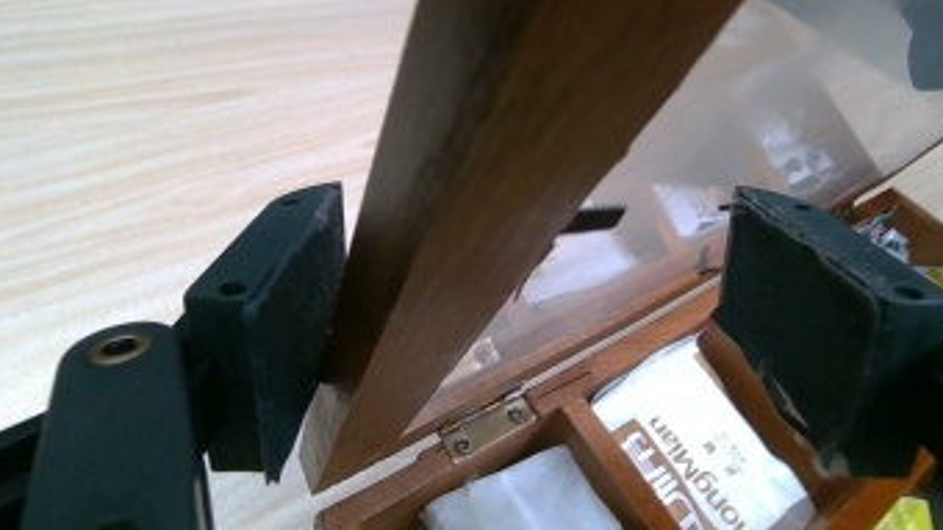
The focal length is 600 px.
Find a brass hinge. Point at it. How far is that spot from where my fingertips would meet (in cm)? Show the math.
Where the fingertips would meet: at (540, 231), depth ≈ 11.2 cm
Brass hinge: at (492, 423), depth ≈ 14.4 cm
Ahead = object depth − fingertip depth = 14.4 − 11.2 = 3.2 cm
Right of the fingertips ≈ -0.8 cm
Down from the fingertips ≈ 4.8 cm
Distance = √(ahead² + right² + down²) = √(3.2² + (-0.8)² + 4.8²) = 5.8 cm
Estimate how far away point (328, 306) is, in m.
0.087
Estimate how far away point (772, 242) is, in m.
0.083
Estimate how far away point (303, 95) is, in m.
0.297
